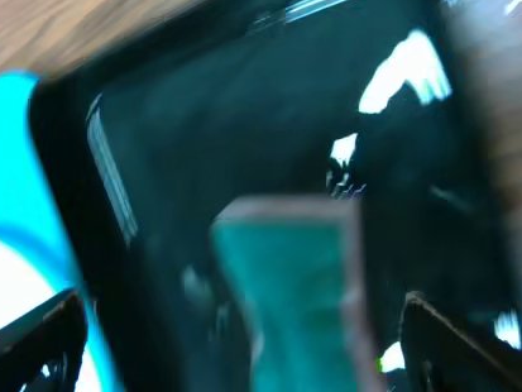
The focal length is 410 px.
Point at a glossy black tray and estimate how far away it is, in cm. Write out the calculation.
Location: (288, 92)
Edges: (74, 246), (472, 110)
Size in pixels = √((472 − 74)² + (246 − 110)²) = 421 px
Physical size ≈ 18.9 cm
Depth = focal length × physical size ÷ size in pixels = 410 × 18.9 ÷ 421 = 18.4 cm
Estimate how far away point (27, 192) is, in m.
0.266
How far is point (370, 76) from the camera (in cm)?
15.7
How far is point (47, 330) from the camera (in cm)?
7.7
